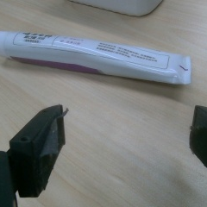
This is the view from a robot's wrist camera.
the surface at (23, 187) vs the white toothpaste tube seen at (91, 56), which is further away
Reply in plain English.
The white toothpaste tube seen at (91, 56) is the farther one.
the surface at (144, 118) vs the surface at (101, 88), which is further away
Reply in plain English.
The surface at (101, 88) is the farther one.
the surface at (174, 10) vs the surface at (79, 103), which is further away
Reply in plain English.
The surface at (174, 10) is the farther one.
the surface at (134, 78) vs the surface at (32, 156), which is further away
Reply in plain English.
The surface at (134, 78) is the farther one.
